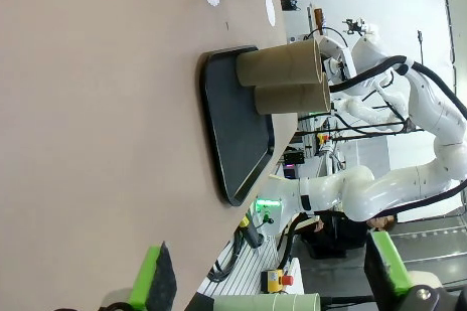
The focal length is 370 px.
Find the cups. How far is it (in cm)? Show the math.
Position in the image: (282, 61)
Edges: (237, 65), (320, 60)
Size in pixels = √((320 − 237)² + (65 − 60)²) = 83 px
Real size ≈ 15.9 cm
Distance from the camera = focal length × real size / size in pixels = 370 × 15.9 / 83 = 70.9 cm
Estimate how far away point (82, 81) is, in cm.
29.8
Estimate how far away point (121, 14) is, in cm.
36.2
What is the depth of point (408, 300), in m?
0.088
